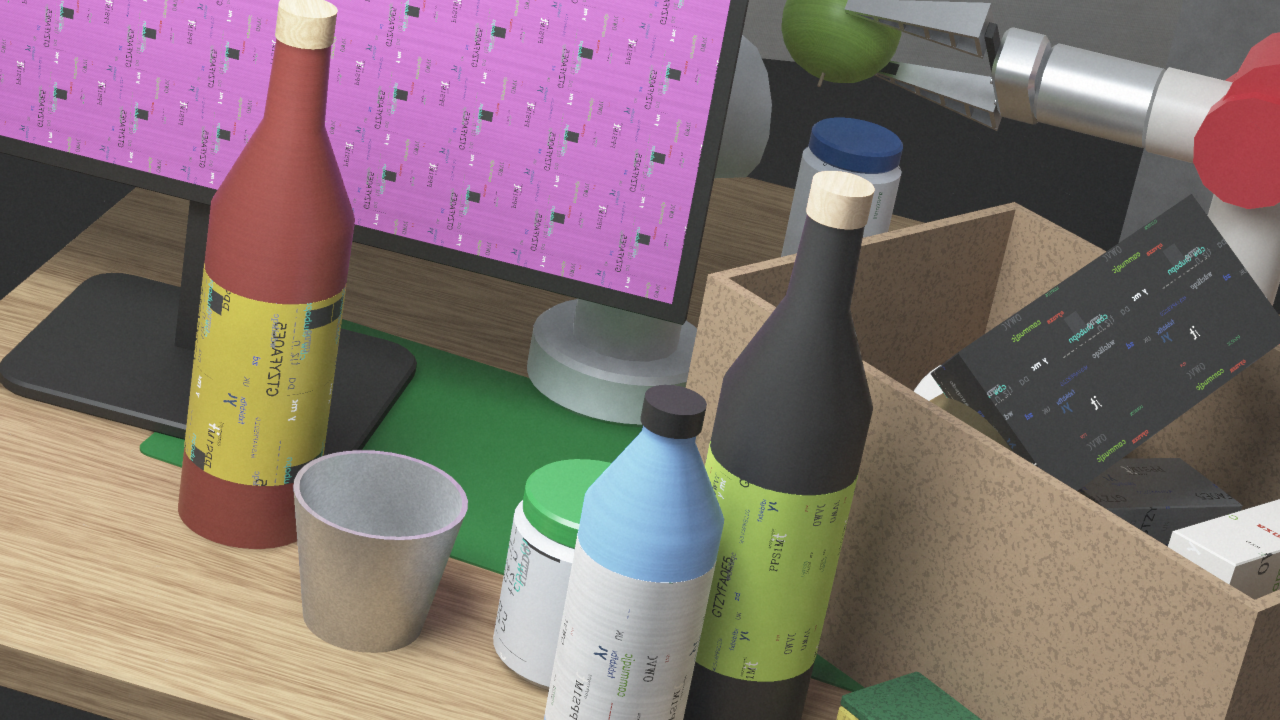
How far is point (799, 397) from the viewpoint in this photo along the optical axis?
1.367 metres

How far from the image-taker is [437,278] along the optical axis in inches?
74.21

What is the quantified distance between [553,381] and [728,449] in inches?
14.30

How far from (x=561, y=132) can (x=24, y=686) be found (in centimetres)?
42.7

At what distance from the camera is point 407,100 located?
5.249 ft

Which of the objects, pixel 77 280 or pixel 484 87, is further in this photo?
pixel 77 280

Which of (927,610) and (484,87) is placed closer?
(927,610)

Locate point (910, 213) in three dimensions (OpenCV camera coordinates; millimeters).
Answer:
(405, -219, 4219)

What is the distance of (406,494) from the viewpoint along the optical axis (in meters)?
1.505

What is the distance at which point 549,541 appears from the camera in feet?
4.697

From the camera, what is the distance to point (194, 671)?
56.21 inches

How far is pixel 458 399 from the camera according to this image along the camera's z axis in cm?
173.3

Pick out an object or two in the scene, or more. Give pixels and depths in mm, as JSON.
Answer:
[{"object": "box", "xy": [1117, 348], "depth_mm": 1478}, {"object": "monitor", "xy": [422, 149], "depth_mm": 1610}]

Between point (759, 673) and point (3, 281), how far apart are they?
227.8cm

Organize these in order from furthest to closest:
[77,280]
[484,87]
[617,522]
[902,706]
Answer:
[77,280] > [484,87] > [902,706] > [617,522]

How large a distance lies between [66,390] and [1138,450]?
0.631 m

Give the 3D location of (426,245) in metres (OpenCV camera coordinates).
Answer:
(-0.124, -0.066, 1.635)

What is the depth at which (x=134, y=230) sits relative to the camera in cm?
187.2
